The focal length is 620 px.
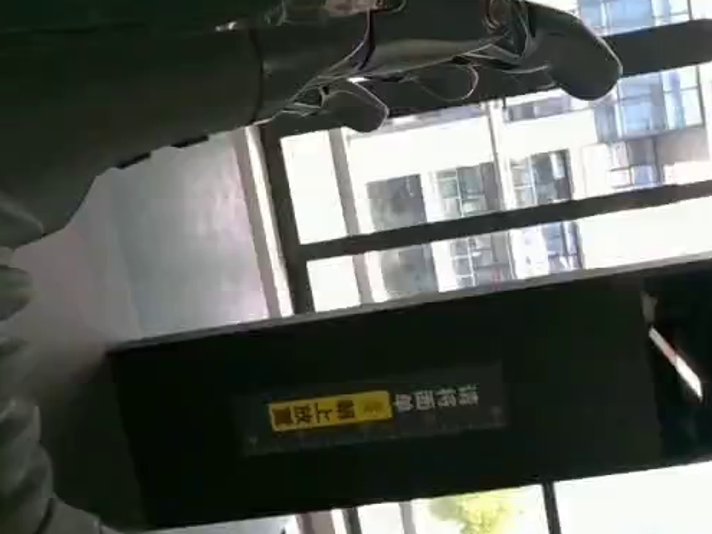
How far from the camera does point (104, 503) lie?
479 mm

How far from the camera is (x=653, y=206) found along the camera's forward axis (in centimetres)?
225.3

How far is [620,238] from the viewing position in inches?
91.16

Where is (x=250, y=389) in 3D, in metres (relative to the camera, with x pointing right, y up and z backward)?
(-0.075, -0.090, -0.476)

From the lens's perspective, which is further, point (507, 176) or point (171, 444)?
point (507, 176)

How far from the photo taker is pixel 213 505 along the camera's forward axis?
0.50m

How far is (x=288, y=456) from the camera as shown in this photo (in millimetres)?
476

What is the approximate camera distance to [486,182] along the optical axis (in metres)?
2.42

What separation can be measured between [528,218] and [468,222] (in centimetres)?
24.3

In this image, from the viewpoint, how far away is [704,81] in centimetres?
213.8

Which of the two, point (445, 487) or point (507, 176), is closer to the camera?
point (445, 487)

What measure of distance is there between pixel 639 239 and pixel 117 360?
87.37 inches

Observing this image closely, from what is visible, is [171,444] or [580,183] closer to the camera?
[171,444]

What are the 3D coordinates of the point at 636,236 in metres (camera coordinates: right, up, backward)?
(1.106, 0.119, -2.295)

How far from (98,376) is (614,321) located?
0.38m

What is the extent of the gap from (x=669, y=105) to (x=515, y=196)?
0.69 metres

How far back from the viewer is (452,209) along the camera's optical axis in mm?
2471

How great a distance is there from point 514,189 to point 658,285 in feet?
6.79

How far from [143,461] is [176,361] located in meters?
0.09

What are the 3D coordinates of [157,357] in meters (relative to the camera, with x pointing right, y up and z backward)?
(-0.145, -0.067, -0.492)

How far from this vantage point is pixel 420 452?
1.475 ft
